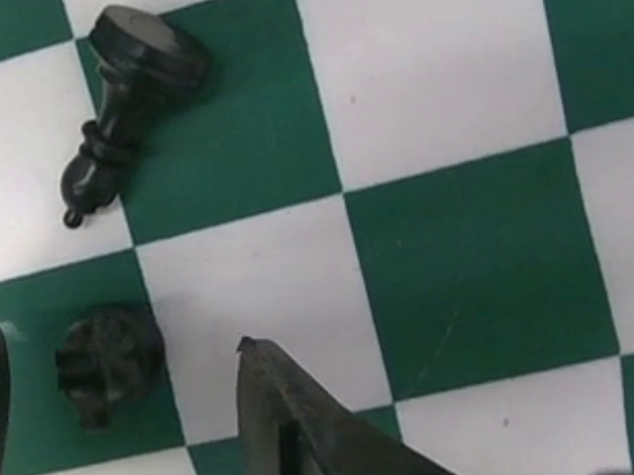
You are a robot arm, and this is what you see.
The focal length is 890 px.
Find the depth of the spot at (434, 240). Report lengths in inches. 6.1 inches
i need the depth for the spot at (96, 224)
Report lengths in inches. 6.0 inches
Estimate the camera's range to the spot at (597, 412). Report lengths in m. 0.164 metres
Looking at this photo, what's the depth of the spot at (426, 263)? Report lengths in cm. 15.6 centimetres
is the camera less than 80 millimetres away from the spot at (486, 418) no
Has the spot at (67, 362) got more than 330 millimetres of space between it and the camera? no
